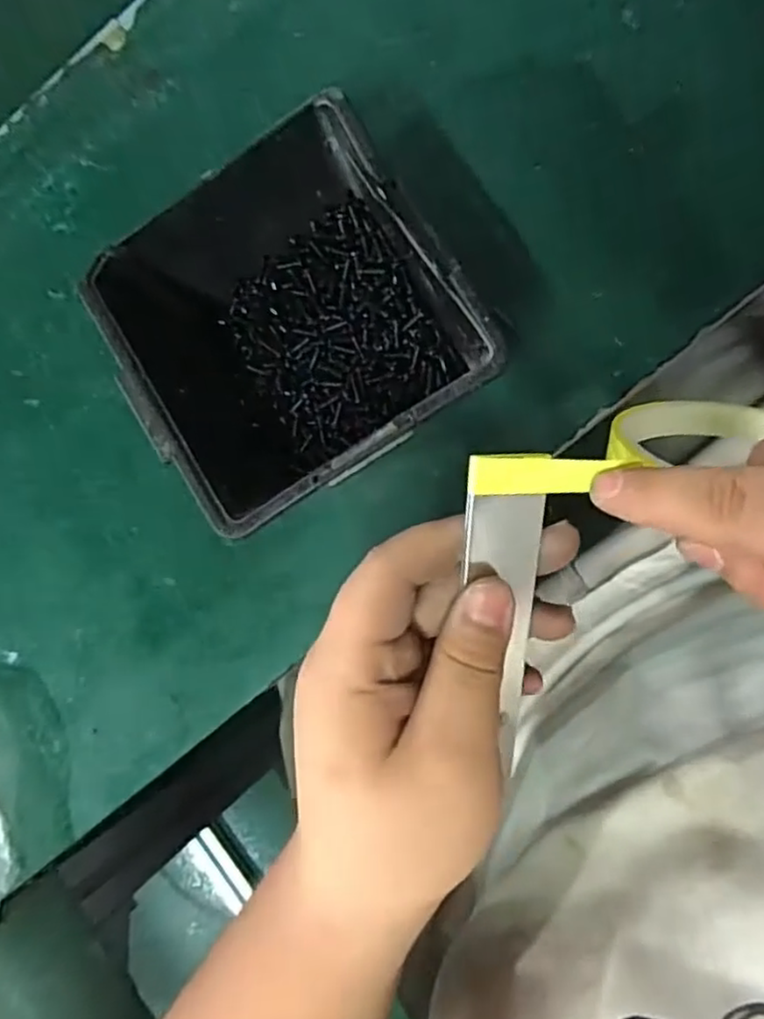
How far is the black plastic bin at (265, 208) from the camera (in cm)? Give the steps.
Opposite edges: (137, 419), (424, 222)
Physical size ≈ 13.5 cm
Size in pixels = √((424 - 137)² + (419 - 222)²) = 348 px
Focal length ≈ 690 px
Distance from the camera = focal length × physical size / size in pixels = 690 × 13.5 / 348 = 26.8 cm
